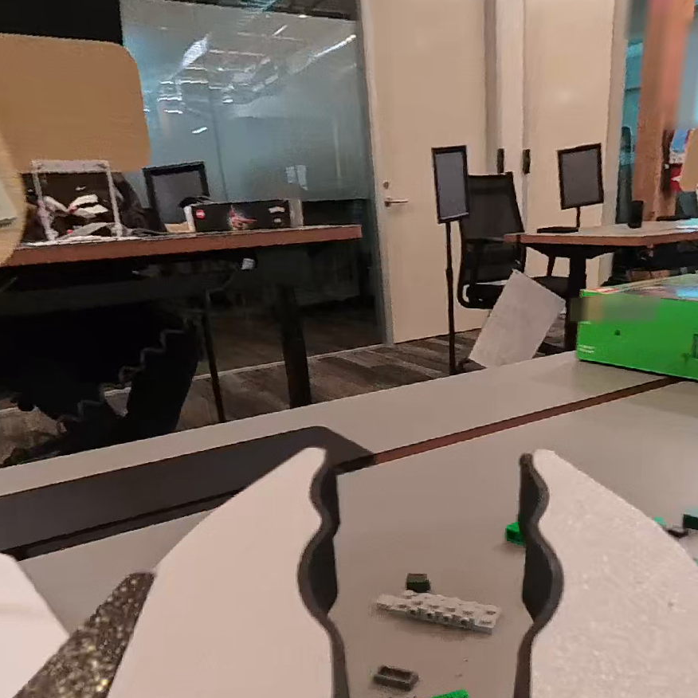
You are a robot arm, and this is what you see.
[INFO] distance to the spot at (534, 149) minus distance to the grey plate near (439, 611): 4.68 metres
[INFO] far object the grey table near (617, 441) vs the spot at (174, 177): the spot at (174, 177)
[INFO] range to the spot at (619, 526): 0.09 metres
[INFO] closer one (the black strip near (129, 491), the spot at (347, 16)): the black strip near (129, 491)
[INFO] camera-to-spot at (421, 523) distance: 0.36 metres
